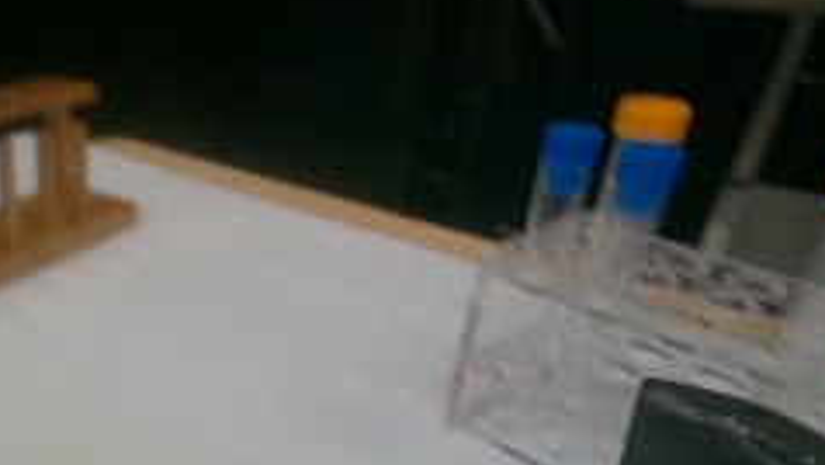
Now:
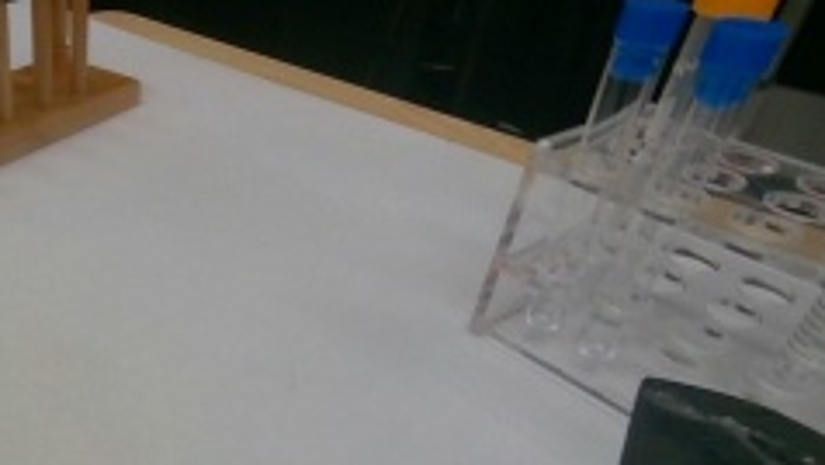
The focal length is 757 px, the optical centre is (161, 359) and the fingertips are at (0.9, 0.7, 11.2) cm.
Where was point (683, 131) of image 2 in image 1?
[615, 237]
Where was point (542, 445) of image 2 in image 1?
out of view
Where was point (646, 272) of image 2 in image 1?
[604, 364]
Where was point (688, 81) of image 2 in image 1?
[610, 194]
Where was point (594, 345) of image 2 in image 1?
[560, 435]
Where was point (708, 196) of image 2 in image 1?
[646, 294]
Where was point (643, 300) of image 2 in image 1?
[600, 391]
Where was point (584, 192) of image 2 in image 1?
[530, 295]
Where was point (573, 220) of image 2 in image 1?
[528, 319]
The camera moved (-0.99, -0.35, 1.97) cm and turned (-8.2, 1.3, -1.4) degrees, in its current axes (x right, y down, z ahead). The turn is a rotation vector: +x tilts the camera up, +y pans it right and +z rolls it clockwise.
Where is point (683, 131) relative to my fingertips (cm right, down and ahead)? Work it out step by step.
Same point in image 1: (615, 237)
Lens distortion: small
Corrected for the turn = (615, 237) rotated by (8.2, -1.3, 1.4) degrees = (611, 136)
Disparity in x = 611 - 683 = -72 px
Pixels from centre = 611 - 161 = 450 px
Depth = (focal length × move right - pixels from centre × move ahead) / disparity = (757 × (-0.99) - 450 × 1.97) / (-72) = (-749.43 - 886.5) / (-72) = -1635.93 / (-72) = 22.7 cm
Right of the camera ≈ 15.8 cm
Down from the camera ≈ -7.0 cm
Offset = (right, down, depth) - fingertips = (15.8, -7.0, 22.7) - (0.9, 0.7, 11.2) = (14.9, -7.7, 11.5) cm
Between the fingers? no
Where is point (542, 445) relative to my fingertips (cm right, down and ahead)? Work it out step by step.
Same point in image 1: out of view, so can't triangulate
Estimated depth ≈ 23.5 cm
Right of the camera = (x - centre x) × depth / focal length = (542 - 161) × 23.5 / 757 = 11.8 cm
Down from the camera = (y - centre y) × depth / focal length = (445 - 359) × 23.5 / 757 = 2.7 cm
Offset = (right, down, depth) - fingertips = (11.8, 2.7, 23.5) - (0.9, 0.7, 11.2) = (10.9, 2.0, 12.3) cm
Between the fingers? no
